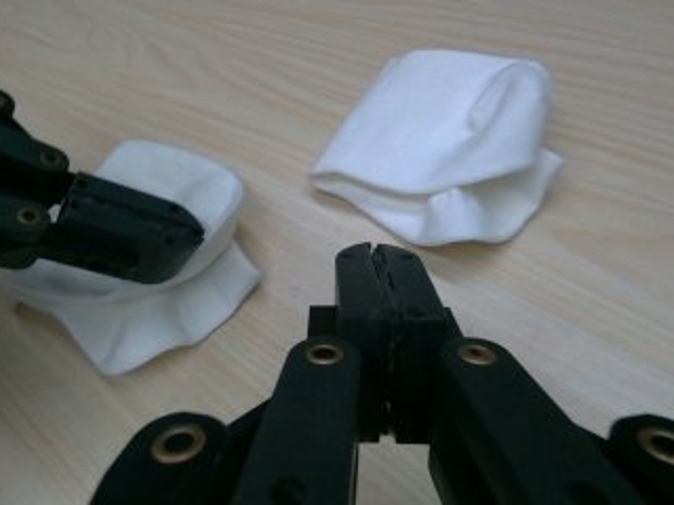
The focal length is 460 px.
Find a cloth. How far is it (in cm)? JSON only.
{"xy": [434, 158], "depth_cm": 18.2}
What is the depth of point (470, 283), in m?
0.16
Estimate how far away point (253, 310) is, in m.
0.17
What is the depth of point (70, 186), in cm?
14.0
